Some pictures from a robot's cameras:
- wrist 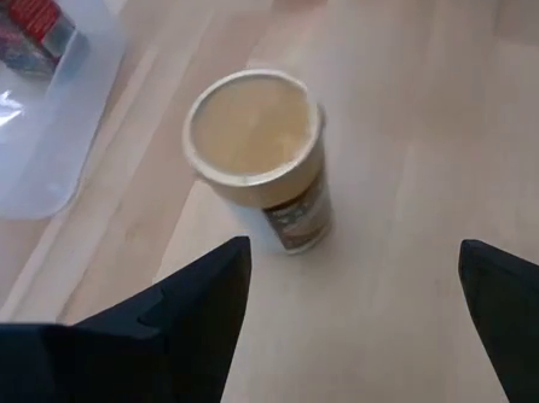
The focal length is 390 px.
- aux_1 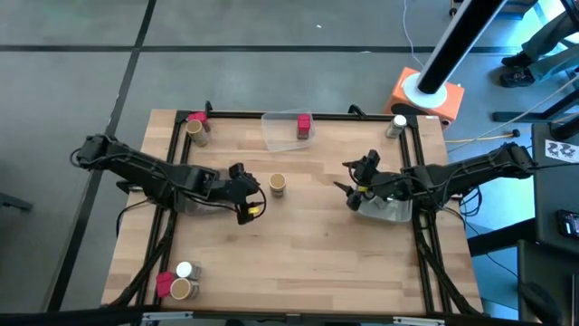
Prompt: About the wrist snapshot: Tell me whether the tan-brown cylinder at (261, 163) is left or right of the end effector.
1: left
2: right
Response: 1

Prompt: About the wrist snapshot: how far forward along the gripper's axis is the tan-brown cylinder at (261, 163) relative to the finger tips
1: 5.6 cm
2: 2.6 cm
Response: 1

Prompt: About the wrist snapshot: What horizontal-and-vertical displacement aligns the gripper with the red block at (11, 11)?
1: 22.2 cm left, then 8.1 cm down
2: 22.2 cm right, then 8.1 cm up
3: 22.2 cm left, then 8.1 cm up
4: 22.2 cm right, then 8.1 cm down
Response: 3

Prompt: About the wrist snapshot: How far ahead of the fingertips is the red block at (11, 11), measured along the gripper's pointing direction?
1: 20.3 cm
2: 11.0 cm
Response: 1

